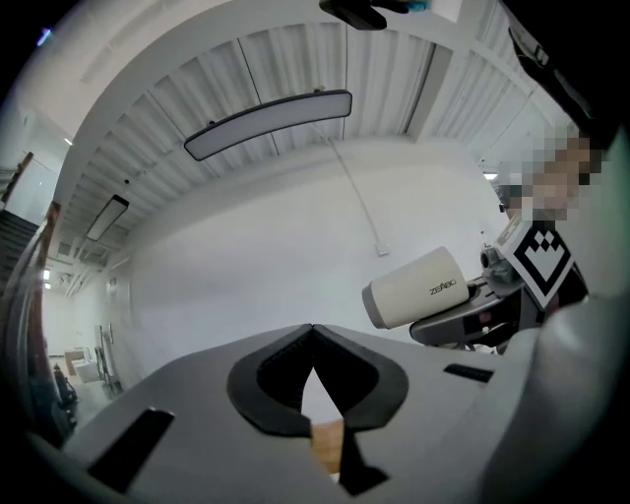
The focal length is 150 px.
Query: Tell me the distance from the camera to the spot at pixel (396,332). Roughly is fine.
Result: approximately 827 millimetres
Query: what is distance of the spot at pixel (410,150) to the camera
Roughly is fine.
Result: approximately 1159 millimetres
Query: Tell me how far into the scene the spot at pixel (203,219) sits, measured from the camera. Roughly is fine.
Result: approximately 1157 millimetres
